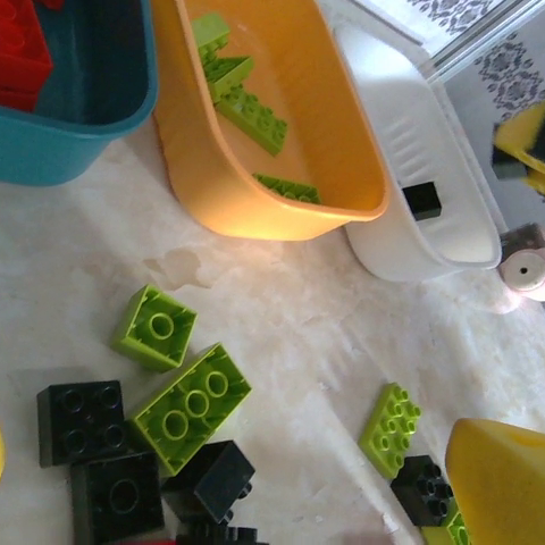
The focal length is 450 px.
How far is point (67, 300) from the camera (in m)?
0.221
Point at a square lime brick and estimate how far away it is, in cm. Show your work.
Position in the image: (153, 332)
Opposite edges: (140, 362), (172, 298)
Apparent span = √((172 - 140)² + (362 - 298)²) = 72 px
True span ≈ 3.5 cm
Depth = focal length · true span / apparent span = 450 · 3.5 / 72 = 21.9 cm
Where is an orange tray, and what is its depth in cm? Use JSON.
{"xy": [300, 78], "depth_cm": 38.6}
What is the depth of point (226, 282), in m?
0.287
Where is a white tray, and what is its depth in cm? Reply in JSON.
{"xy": [401, 249], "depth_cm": 34.4}
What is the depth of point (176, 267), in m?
0.268
